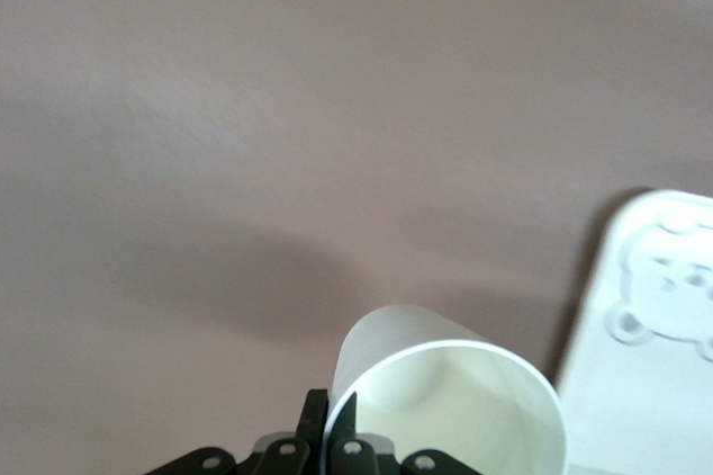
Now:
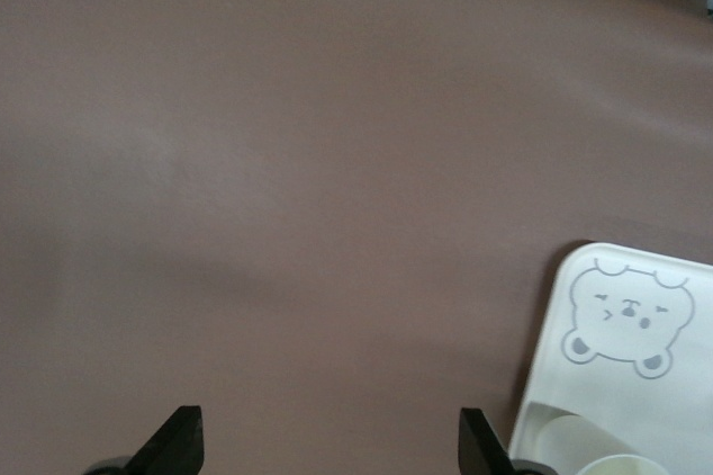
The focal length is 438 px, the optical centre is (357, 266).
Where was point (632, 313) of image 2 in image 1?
[700, 282]
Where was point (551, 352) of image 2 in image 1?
[595, 330]
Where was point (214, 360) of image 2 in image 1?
[178, 342]
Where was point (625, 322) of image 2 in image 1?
[690, 293]
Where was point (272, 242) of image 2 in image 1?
[242, 195]
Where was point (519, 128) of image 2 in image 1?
[564, 38]
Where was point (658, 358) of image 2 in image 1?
out of view
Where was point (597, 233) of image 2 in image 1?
[662, 178]
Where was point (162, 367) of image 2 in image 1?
[116, 351]
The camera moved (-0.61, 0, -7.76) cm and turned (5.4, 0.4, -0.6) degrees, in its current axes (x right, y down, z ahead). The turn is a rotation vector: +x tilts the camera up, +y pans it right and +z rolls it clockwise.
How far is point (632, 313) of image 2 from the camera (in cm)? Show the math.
Same point in image 1: (700, 282)
Lens distortion: small
With the camera's turn undone = (700, 282) rotated by (-5.4, -0.4, 0.6) degrees = (698, 327)
Disparity in x = 698 - 632 = 66 px
Pixels from centre = 698 - 357 = 341 px
Depth = (focal length × move right - pixels from centre × move ahead) / disparity = (438 × (-0.61) - 341 × (-7.76)) / 66 = (-267.18 - (-2646.16)) / 66 = 2378.98 / 66 = 36.0 cm
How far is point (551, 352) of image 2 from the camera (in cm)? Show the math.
Same point in image 1: (595, 330)
Lens distortion: small
With the camera's turn undone = (595, 330) rotated by (-5.4, -0.4, 0.6) degrees = (595, 375)
Disparity in x = 595 - 551 = 44 px
Pixels from centre = 595 - 357 = 238 px
Depth = (focal length × move right - pixels from centre × move ahead) / disparity = (438 × (-0.61) - 238 × (-7.76)) / 44 = (-267.18 - (-1846.88)) / 44 = 1579.7 / 44 = 35.9 cm
